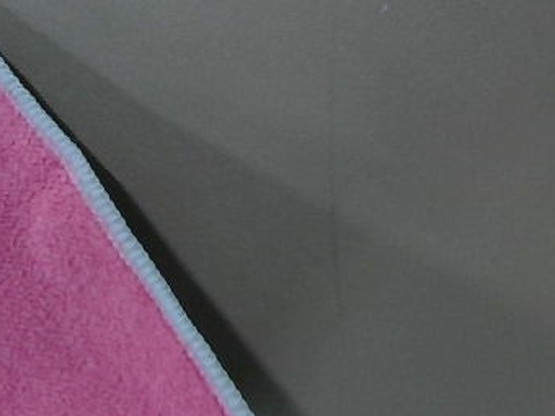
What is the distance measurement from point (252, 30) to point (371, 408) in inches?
4.25

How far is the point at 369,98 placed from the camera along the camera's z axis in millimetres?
198

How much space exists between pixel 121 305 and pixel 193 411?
0.113 feet

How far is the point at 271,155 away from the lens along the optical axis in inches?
8.10

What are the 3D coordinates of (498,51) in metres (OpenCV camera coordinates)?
(0.056, -0.040, 0.191)

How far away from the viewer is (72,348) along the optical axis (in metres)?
0.21

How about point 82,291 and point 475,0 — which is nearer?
point 475,0

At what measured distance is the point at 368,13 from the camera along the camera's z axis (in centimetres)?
19.5

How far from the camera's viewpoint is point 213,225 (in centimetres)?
21.2

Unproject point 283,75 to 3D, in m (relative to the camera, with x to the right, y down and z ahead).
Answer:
(0.002, -0.036, 0.202)

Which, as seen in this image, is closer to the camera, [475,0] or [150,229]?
[475,0]

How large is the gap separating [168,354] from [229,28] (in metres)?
0.09

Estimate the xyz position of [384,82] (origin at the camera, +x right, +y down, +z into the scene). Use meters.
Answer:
(0.028, -0.033, 0.197)

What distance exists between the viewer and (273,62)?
0.662ft

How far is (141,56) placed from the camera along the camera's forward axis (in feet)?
0.68

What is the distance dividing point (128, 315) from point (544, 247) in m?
0.11

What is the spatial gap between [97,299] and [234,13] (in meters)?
0.09

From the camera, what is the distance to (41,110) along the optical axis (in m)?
0.21

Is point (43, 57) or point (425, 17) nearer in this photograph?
point (425, 17)

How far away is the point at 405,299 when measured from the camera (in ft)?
0.67

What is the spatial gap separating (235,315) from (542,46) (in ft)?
0.36
